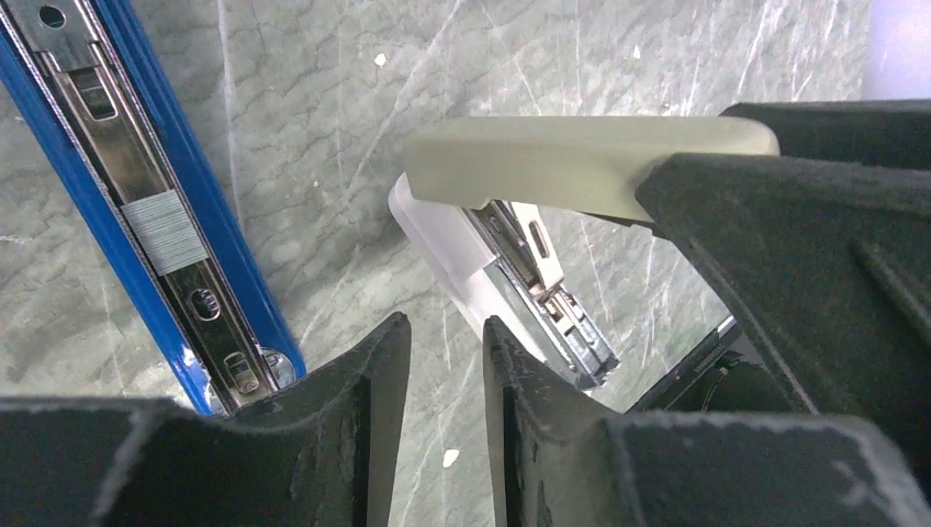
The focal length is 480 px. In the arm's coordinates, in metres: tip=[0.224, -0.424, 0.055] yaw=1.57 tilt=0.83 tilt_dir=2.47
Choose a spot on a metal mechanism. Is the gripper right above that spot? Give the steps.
Metal mechanism: pixel (56, 32)
Going straight down, the gripper lands at: (381, 283)
Gap right in the picture ≈ -0.084 m
Gap up in the picture ≈ 0.077 m
Picture right, in the arm's axes = (cos(yaw), sin(yaw)) = (cos(1.57), sin(1.57)) = (0.001, 1.000)
Picture up, in the arm's axes = (-sin(yaw), cos(yaw)) = (-1.000, 0.001)
Move = gap right × picture right + gap up × picture up = -0.084 × (0.001, 1.000) + 0.077 × (-1.000, 0.001) = (-0.077, -0.084) m
Target = tip + move = (0.224, -0.424) + (-0.077, -0.084) = (0.147, -0.508) m
Distance to move = √((-0.077)² + (-0.084)²) = 0.114 m
Lined up (within 0.02 m)? 0.114 ≥ 0.02, so no
